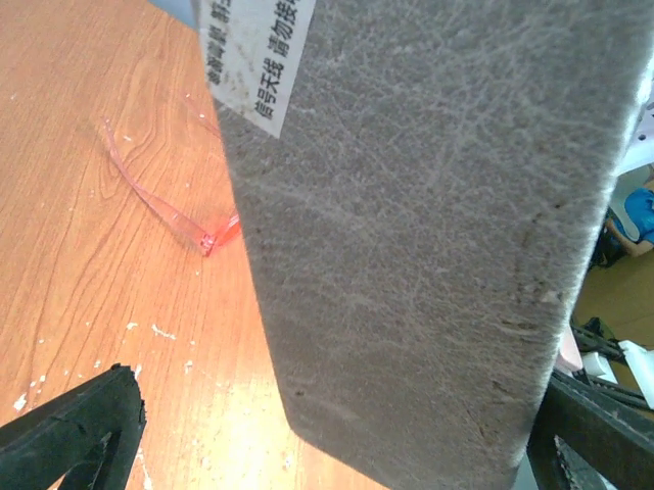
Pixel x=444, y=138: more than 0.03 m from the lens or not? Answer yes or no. yes
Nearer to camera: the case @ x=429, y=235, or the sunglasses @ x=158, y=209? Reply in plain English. Of the case @ x=429, y=235 and the sunglasses @ x=158, y=209, the shallower in depth is the case.
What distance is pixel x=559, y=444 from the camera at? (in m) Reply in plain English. From where the picture was taken, pixel x=559, y=444 is about 0.080 m away.
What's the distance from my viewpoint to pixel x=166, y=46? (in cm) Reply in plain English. The depth of pixel x=166, y=46 is 47.9 cm.
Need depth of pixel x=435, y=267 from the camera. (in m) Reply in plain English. The z-distance from the camera to pixel x=435, y=267 is 0.076 m.
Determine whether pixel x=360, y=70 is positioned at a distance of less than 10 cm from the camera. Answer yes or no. yes
